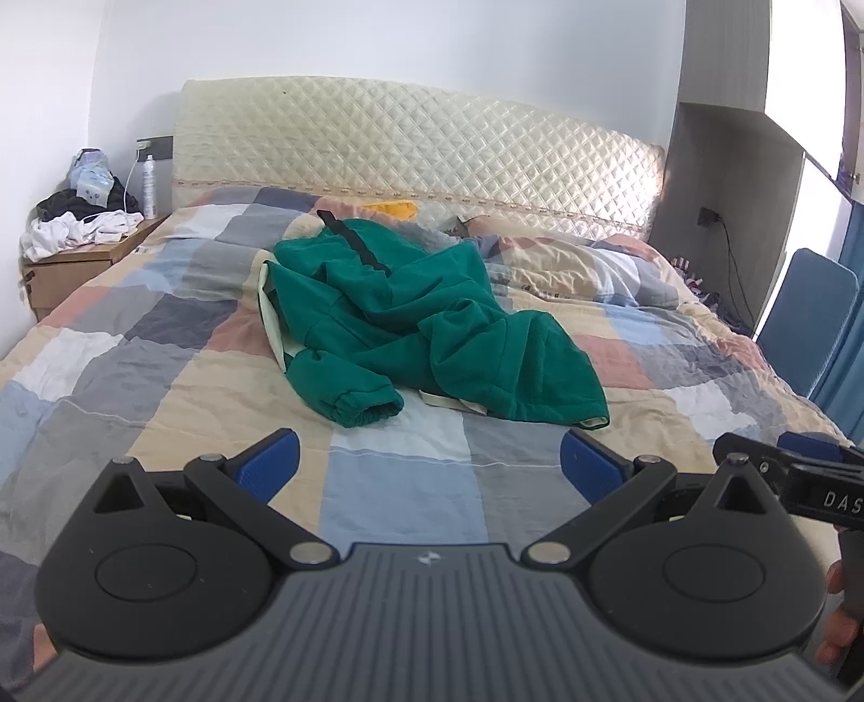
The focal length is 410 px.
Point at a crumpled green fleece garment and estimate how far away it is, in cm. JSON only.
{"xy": [432, 335], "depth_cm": 56.0}
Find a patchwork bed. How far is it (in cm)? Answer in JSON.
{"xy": [162, 366], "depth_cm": 51.4}
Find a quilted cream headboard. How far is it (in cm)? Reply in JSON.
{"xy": [421, 141], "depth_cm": 118.3}
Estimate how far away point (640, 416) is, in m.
0.592
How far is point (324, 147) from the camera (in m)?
1.137
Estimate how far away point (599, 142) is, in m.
1.279
